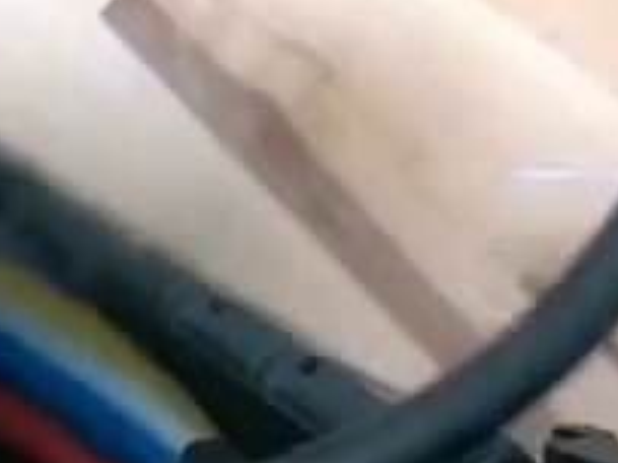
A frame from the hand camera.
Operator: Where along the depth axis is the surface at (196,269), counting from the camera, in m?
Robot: About 0.165 m.
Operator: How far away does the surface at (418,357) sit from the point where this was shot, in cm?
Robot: About 14.2 cm.
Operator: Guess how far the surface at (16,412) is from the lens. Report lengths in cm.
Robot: About 15.6 cm.
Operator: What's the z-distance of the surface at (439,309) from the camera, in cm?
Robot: About 14.3 cm.
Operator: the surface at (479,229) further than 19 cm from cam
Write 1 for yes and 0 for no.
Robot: 0
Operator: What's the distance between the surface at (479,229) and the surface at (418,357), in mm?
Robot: About 21 mm.
